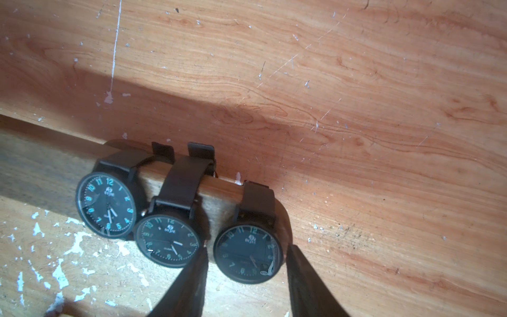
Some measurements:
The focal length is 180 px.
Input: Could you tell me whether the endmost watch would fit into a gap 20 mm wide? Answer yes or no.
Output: No
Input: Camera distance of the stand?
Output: 106 mm
